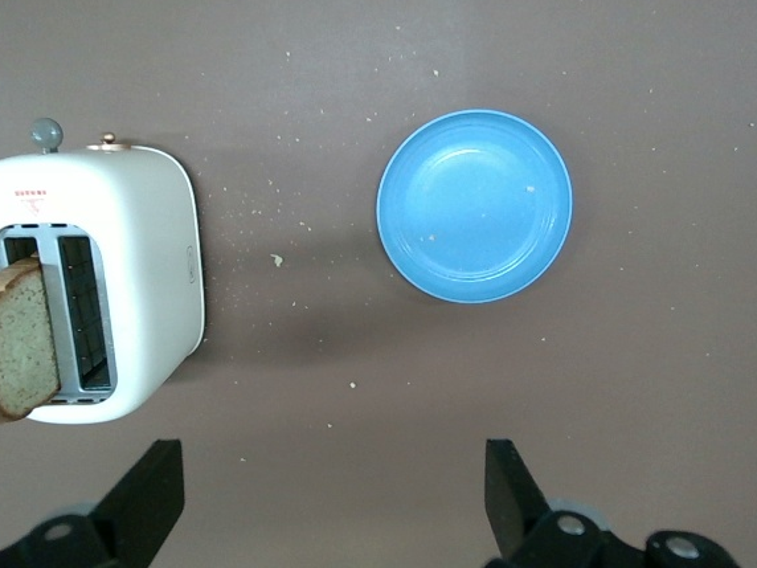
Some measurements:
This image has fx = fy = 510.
Between the toaster and the image centre, which has the larger pixel x-coordinate, the object or the centre? The centre.
Would telling the robot to swing its gripper rightward in the camera frame send it toward it or away from it, with respect to the toaster? Away from it.
